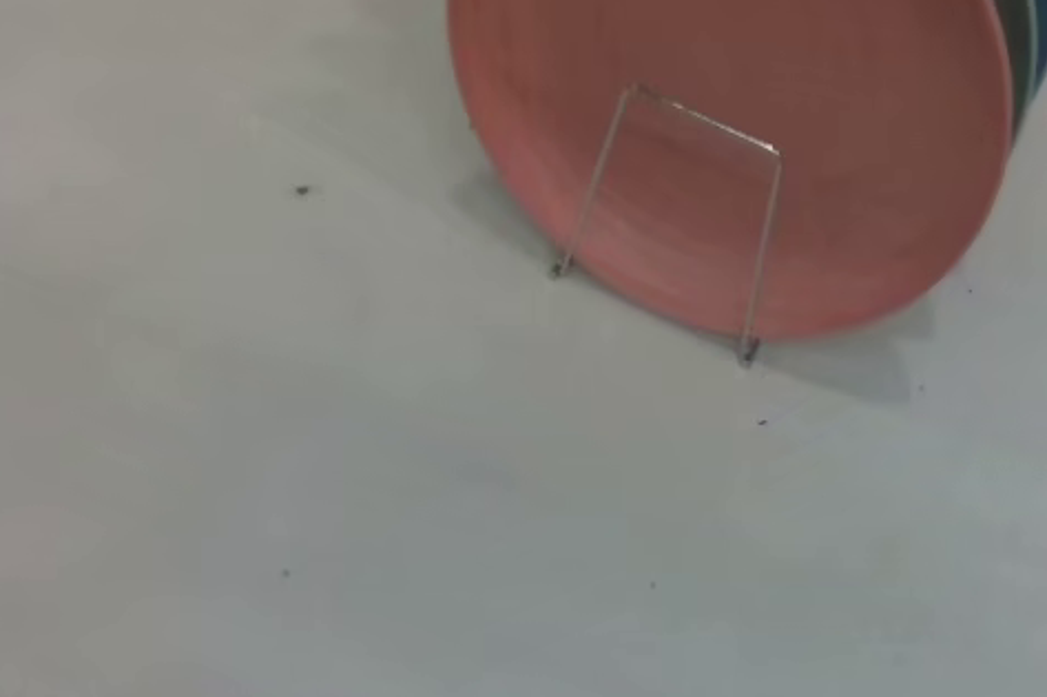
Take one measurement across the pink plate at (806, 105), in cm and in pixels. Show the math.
Actual size ~ 19.6 cm
Opposite edges: (494, 165), (1003, 165)
Size in pixels = 1003 - 494 = 509 px
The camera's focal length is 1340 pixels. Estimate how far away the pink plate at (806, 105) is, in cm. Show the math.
Depth = focal length * actual size / size in pixels = 1340 * 19.6 / 509 = 51.6 cm
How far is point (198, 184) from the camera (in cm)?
53.7
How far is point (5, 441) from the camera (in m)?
0.469
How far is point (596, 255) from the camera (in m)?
0.540
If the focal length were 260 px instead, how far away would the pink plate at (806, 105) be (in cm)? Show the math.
Depth = focal length * actual size / size in pixels = 260 * 19.6 / 509 = 10.0 cm
